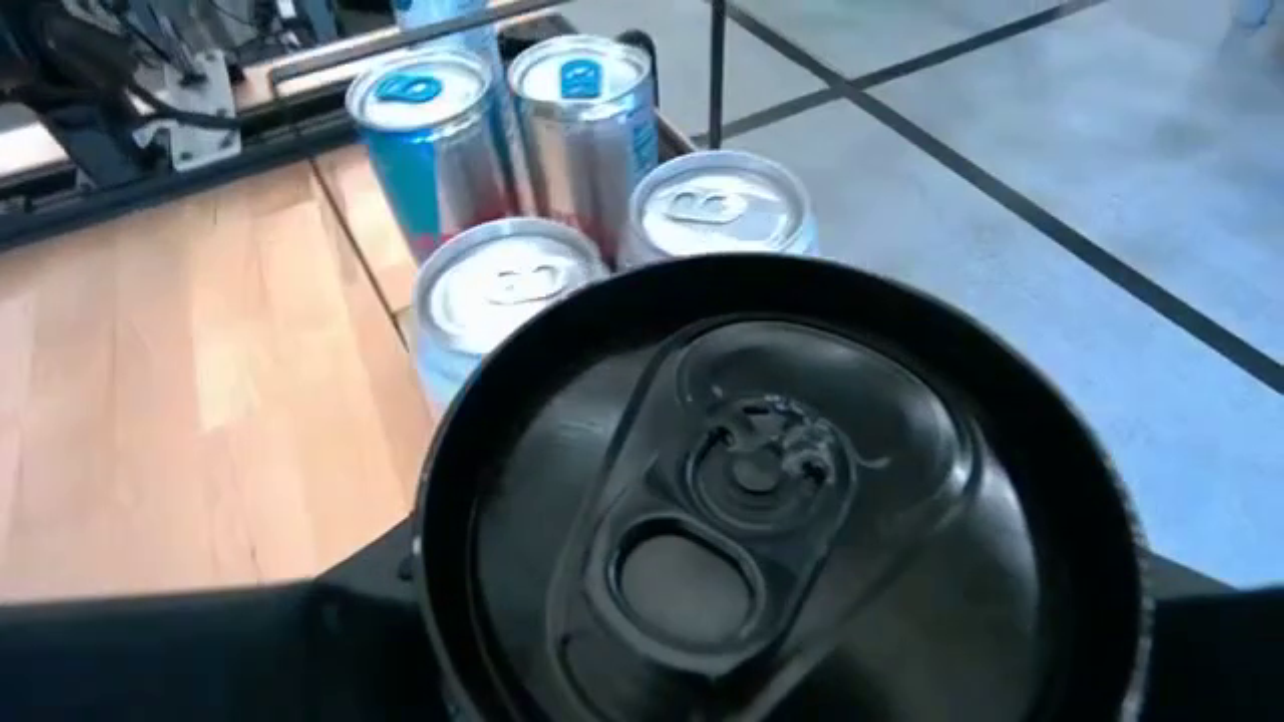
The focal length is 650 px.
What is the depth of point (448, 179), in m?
0.236
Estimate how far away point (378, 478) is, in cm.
34.0
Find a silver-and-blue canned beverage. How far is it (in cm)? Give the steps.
Location: (582, 83)
Endpoints: (529, 154), (657, 143)
Size in the image = √((657 − 529)² + (154 − 143)²) = 128 px
True size ≈ 4.8 cm
Depth = focal length × true size ÷ size in the image = 650 × 4.8 ÷ 128 = 24.4 cm
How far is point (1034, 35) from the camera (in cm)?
213.0
